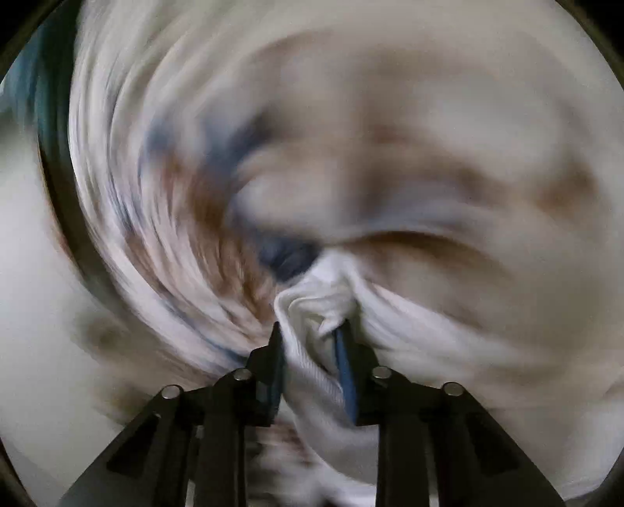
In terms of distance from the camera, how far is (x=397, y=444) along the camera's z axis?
4.6 cm

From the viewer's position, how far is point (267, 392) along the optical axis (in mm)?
71

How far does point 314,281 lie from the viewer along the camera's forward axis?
98 millimetres

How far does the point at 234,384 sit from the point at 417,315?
0.228 feet

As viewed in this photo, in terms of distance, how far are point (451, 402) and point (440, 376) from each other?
0.029 meters

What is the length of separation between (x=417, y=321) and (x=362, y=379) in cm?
2.9

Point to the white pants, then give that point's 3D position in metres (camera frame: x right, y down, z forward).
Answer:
(316,312), at (0.002, 0.020, 0.098)

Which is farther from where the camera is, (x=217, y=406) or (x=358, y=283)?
(x=358, y=283)

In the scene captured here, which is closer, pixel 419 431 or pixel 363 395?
pixel 419 431

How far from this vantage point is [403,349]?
90 millimetres

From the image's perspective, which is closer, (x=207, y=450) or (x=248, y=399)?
(x=207, y=450)

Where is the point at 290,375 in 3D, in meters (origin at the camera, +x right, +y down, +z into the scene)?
(-0.009, 0.048, 0.097)

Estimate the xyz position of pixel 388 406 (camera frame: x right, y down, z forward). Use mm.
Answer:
(23, 43, 60)

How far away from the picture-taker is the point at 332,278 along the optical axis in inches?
3.70

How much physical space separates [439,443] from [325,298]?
0.069 m

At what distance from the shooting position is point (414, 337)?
8.5 centimetres

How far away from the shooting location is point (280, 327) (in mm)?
102

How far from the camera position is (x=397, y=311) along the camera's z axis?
8.4cm
